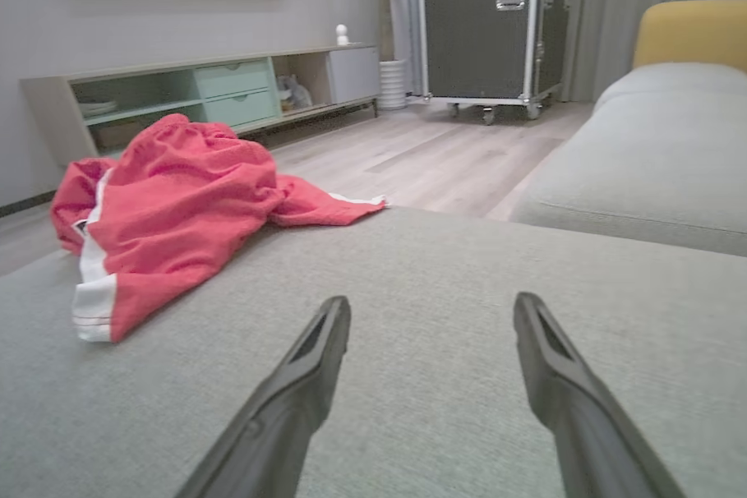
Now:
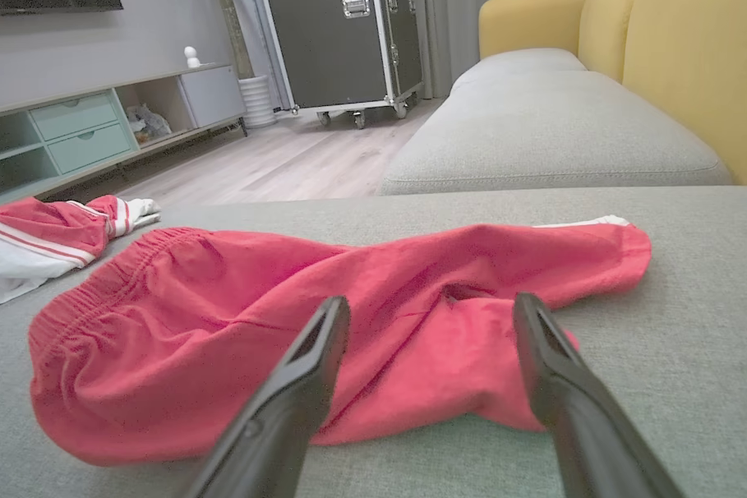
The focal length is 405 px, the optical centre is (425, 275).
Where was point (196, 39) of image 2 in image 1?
[349, 18]
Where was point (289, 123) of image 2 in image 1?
[418, 109]
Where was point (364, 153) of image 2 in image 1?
[489, 151]
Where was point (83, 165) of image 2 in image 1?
[233, 125]
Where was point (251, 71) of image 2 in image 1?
[392, 54]
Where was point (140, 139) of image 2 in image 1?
[284, 107]
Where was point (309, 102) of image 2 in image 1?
[442, 92]
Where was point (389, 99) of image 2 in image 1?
[523, 98]
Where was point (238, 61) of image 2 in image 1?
[383, 43]
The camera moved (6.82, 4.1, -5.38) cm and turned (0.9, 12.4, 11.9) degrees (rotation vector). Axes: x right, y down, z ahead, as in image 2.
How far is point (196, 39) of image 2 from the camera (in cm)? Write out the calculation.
Match in image 1: (349, 18)
Lens distortion: small
With the camera's turn undone = (349, 18) rotated by (-0.9, -12.4, -11.9) degrees = (198, 38)
Disparity in x = 198 − 196 = 2 px, too small to triangulate
Depth ≈ 294.5 cm
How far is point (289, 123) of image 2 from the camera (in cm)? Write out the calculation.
Match in image 1: (418, 109)
Lens distortion: small
With the camera's turn undone = (418, 109) rotated by (-0.9, -12.4, -11.9) degrees = (294, 125)
Disparity in x = 294 − 289 = 5 px, too small to triangulate
Depth ≈ 325.3 cm
